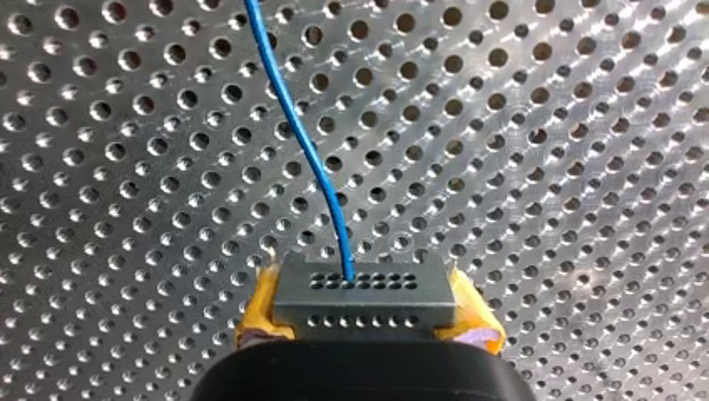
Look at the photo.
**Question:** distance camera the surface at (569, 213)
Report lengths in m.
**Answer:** 0.27 m.

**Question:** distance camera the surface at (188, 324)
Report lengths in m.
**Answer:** 0.29 m.

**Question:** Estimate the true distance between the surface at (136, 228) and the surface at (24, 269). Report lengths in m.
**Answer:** 0.07 m.

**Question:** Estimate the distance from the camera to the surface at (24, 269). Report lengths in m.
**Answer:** 0.27 m.

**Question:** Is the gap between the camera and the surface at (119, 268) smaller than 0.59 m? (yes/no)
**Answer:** Yes.

